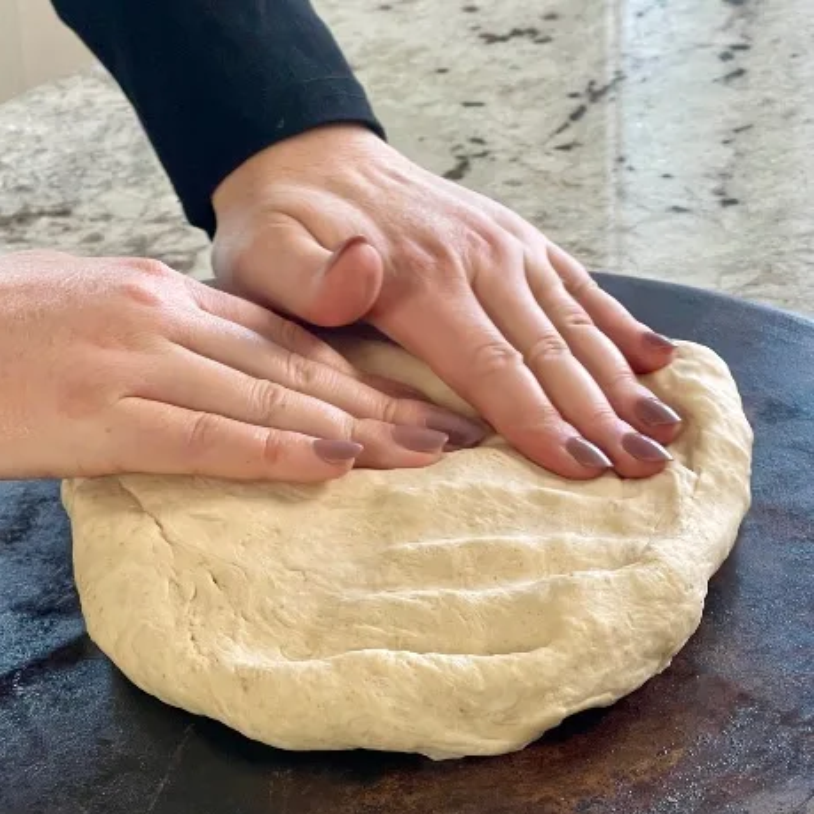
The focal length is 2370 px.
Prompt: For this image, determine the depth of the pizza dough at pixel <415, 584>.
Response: 71.0 cm

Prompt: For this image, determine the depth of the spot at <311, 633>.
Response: 70.2 cm

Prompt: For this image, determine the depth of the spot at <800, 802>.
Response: 65.4 cm

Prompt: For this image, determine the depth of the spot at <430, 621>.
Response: 69.4 cm

